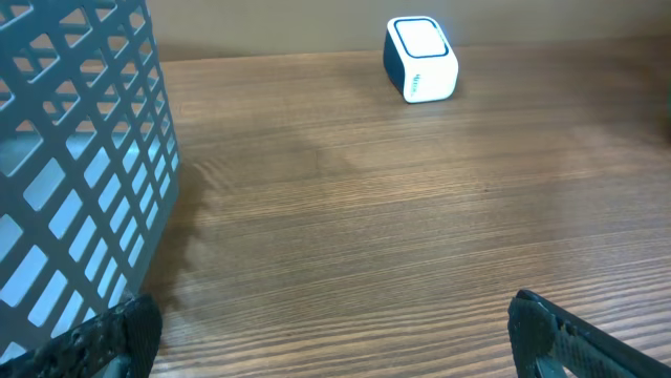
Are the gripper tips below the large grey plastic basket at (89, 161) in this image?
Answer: yes
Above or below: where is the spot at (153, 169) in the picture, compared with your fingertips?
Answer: above
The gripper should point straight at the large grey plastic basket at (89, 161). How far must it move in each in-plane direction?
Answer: 14 cm to the left; 0 cm up
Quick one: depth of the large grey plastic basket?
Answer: 19 cm
